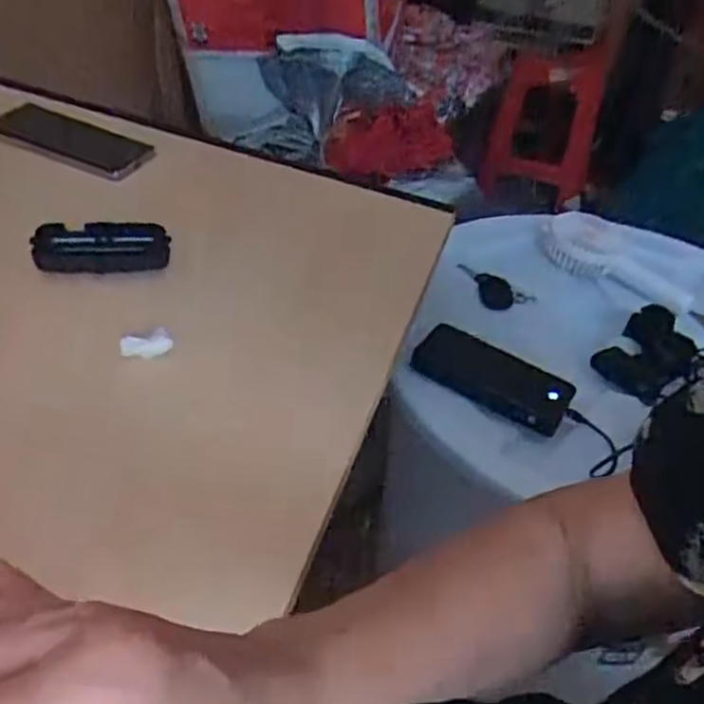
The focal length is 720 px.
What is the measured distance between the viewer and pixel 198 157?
2.639ft

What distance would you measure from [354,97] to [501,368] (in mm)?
763

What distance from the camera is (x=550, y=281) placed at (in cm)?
94.1

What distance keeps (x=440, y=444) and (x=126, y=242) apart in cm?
34.2

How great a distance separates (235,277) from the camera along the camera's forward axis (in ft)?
2.55

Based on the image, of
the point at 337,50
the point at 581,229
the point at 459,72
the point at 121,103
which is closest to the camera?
the point at 581,229

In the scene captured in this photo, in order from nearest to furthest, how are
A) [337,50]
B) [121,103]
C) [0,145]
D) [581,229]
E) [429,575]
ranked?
[429,575]
[0,145]
[581,229]
[337,50]
[121,103]

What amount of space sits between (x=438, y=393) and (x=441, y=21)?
1.56m

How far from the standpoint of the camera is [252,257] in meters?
0.77

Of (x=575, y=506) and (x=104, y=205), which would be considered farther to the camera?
(x=104, y=205)

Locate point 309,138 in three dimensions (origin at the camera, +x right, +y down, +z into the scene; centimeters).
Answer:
(-7.9, -40.0, 135.4)

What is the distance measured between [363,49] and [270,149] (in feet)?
0.82

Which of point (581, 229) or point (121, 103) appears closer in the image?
point (581, 229)

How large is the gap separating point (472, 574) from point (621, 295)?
0.69 m

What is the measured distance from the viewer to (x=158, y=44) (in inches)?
50.28

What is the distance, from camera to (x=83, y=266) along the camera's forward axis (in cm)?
64.0

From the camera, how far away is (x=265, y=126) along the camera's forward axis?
1.35m

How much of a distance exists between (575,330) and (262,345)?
38.8 cm

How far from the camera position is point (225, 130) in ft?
4.53

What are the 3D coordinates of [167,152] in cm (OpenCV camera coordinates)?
(-20.6, -22.3, 80.8)

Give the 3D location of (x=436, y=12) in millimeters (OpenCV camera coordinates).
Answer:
(225, -898, 1917)

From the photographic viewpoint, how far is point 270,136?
1348mm
